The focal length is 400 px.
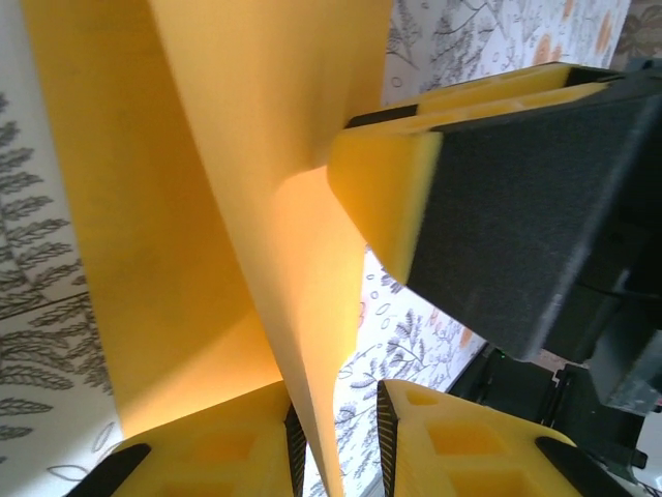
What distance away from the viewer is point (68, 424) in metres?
0.081

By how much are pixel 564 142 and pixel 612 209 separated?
0.018 metres

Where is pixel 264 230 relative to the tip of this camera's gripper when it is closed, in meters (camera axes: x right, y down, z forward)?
(-0.020, -0.039, 0.012)

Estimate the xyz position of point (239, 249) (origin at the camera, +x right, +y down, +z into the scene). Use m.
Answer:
(-0.024, 0.000, 0.102)

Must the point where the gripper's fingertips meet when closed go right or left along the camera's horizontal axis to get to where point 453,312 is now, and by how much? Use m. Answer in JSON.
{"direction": "right", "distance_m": 0.025}

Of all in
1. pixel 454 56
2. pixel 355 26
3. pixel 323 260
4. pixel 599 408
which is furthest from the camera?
pixel 599 408

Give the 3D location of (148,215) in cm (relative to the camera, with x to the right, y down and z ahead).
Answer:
(-3.7, -0.7, 8.1)

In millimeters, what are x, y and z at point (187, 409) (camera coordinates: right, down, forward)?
(-39, 42, 106)

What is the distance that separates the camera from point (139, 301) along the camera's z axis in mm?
85

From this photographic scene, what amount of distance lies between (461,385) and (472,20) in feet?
1.001

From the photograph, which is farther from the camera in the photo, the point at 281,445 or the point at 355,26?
the point at 355,26

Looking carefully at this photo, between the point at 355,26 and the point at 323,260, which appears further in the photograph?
the point at 323,260

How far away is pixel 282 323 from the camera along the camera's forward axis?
123mm

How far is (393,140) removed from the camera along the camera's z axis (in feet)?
0.274

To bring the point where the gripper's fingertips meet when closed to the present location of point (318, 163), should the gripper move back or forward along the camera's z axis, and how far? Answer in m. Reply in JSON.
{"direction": "forward", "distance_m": 0.022}

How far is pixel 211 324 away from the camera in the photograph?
4.07 inches

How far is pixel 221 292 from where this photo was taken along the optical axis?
0.103 meters

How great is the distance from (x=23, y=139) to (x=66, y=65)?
0.043ft

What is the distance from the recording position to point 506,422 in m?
0.068

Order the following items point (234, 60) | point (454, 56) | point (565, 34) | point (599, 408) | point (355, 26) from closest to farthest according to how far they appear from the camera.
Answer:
1. point (234, 60)
2. point (355, 26)
3. point (454, 56)
4. point (565, 34)
5. point (599, 408)

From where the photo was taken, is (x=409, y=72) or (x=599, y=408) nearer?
(x=409, y=72)

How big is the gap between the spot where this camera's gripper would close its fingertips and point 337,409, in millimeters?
95

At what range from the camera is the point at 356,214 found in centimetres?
10.1

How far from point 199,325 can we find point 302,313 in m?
0.037

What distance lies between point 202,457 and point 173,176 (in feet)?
0.174

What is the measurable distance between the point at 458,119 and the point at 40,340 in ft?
0.293

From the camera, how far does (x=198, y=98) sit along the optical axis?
0.080 m
